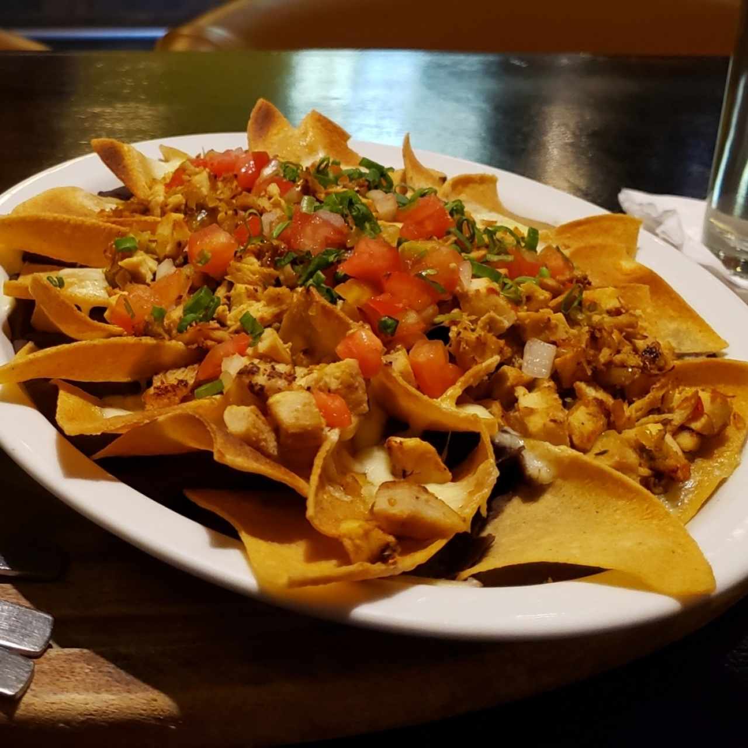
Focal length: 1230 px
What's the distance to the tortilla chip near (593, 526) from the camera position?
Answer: 40.0 centimeters
